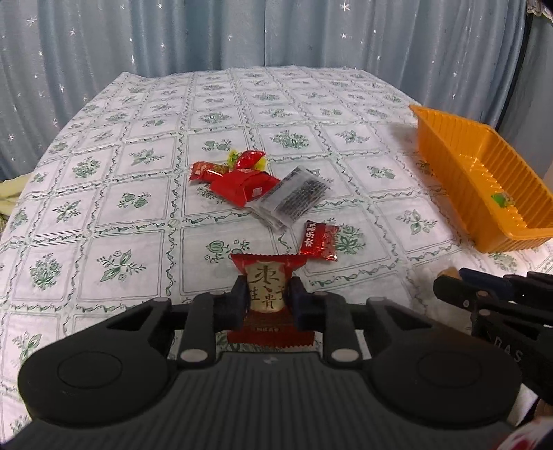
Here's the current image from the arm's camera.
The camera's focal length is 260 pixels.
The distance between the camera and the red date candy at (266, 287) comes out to 138 mm.
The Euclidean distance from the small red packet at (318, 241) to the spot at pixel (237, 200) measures 86 mm.
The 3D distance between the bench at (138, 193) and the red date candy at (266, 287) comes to 209 mm.
